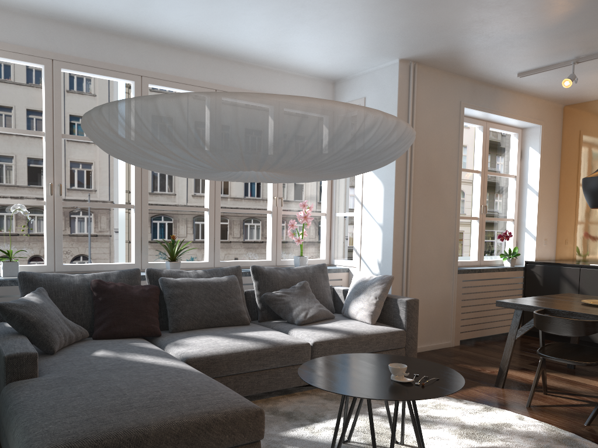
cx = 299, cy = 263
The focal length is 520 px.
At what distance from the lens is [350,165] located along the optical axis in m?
2.13

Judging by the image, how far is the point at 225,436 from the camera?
7.22 ft

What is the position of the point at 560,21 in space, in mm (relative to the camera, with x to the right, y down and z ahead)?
(1945, -1795, 3835)

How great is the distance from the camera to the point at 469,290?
18.2 ft

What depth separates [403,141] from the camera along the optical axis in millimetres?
2099

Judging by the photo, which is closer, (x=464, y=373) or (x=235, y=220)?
(x=464, y=373)

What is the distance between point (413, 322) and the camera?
14.0 feet

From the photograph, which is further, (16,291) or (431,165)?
(431,165)

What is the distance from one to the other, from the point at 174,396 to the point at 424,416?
1750 millimetres

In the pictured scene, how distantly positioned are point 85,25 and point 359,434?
12.1ft

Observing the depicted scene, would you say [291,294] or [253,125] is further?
[291,294]

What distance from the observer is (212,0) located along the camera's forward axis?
360 centimetres

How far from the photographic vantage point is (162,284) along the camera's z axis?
387cm

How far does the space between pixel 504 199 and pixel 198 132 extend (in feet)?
174

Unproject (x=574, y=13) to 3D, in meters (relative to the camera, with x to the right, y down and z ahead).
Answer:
(1.97, -1.78, 3.69)

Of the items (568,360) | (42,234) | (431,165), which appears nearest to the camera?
(568,360)

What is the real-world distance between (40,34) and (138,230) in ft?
5.42

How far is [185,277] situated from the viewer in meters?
4.07

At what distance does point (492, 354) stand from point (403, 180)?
76.8 inches

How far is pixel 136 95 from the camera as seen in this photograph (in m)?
4.36

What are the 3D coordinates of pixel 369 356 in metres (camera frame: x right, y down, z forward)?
(0.41, 0.55, 3.03)

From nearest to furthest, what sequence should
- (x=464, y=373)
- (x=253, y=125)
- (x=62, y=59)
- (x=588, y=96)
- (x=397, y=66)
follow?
(x=253, y=125), (x=62, y=59), (x=464, y=373), (x=397, y=66), (x=588, y=96)

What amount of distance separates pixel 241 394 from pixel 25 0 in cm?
316
